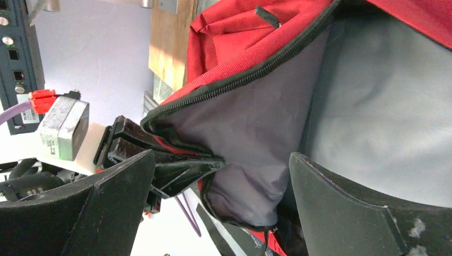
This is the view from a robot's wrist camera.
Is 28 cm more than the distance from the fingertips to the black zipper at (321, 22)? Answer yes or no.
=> yes
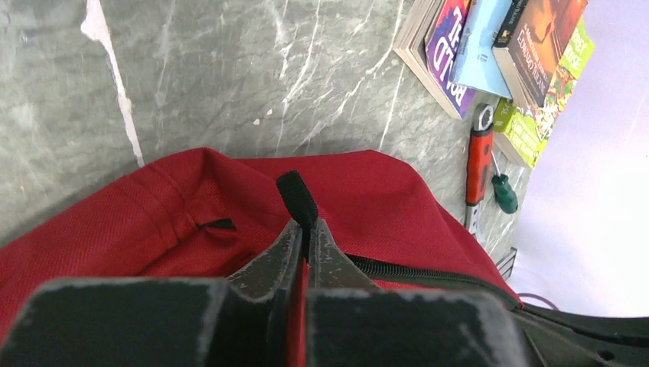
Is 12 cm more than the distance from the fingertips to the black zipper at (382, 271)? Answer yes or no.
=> yes
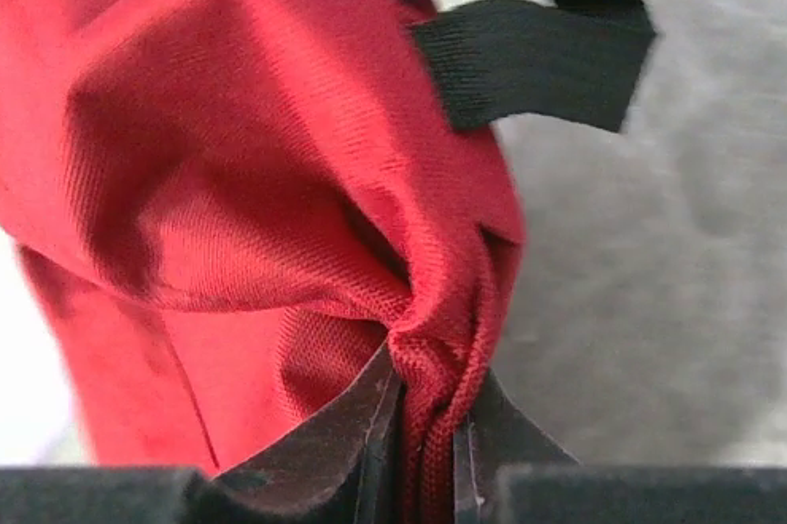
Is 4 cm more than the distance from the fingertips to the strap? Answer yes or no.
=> no
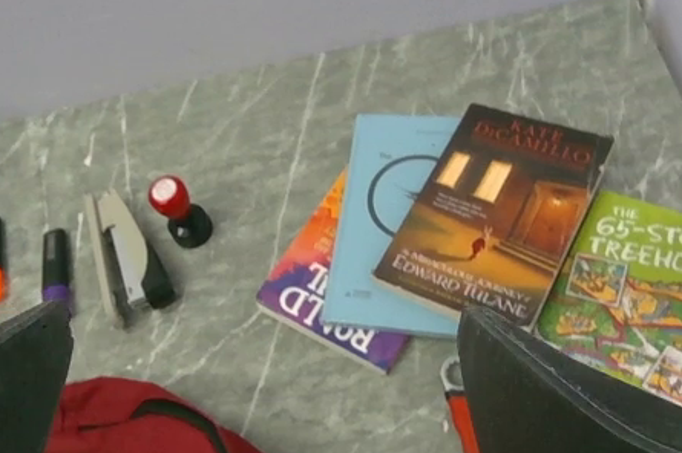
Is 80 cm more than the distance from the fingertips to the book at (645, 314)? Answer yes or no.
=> yes
